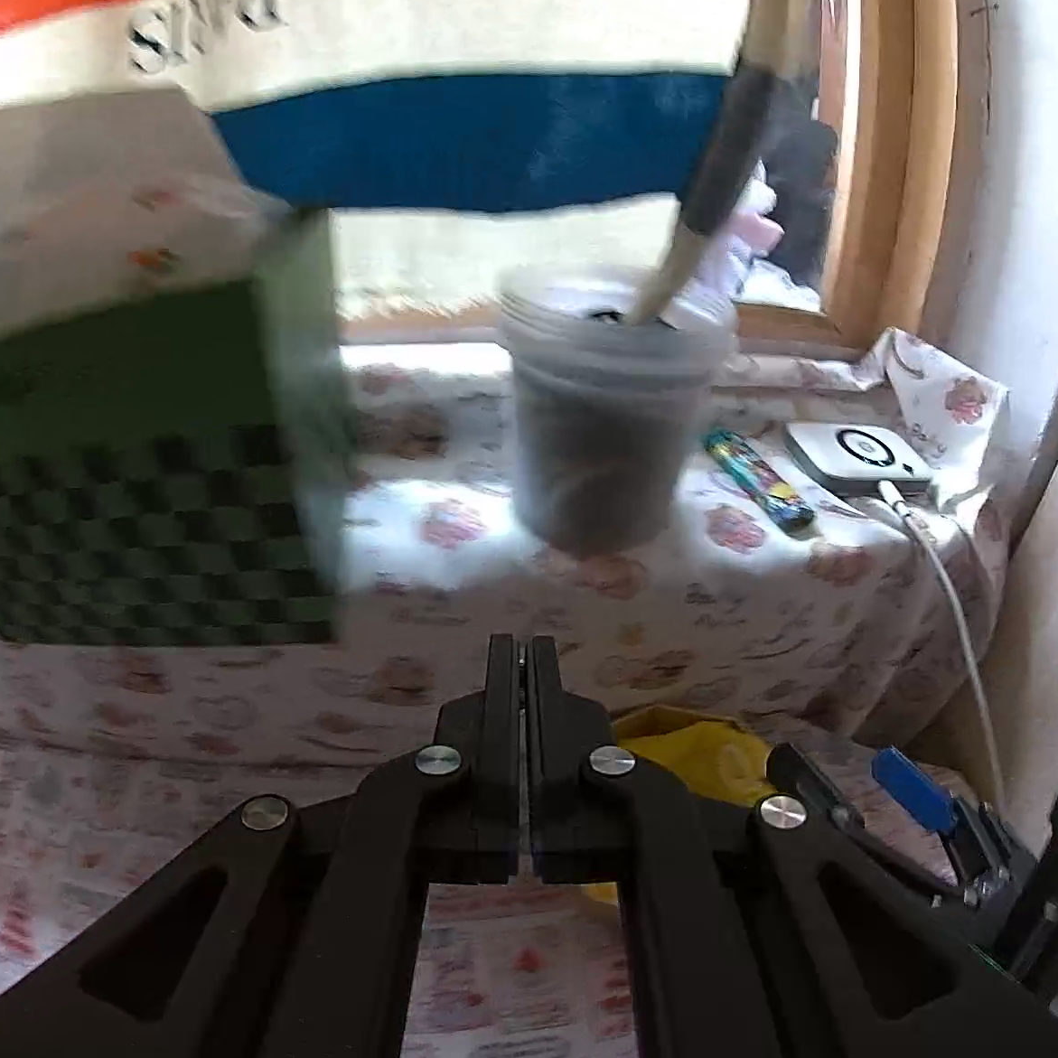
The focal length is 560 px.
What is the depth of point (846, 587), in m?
0.25
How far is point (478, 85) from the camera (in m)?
0.15
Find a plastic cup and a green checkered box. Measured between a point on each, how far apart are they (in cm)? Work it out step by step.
Plastic cup: pixel (608, 398), depth: about 19.4 cm
Green checkered box: pixel (126, 472), depth: about 13.2 cm
Offset in the image plane: about 14.8 cm
Depth offset = 19.4 - 13.2 = 6.2 cm
Straight-line distance = sqrt(offset in the image plane^2 + depth offset^2) = sqrt(14.8^2 + 6.2^2) = 16.0 cm
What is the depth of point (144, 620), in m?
0.17
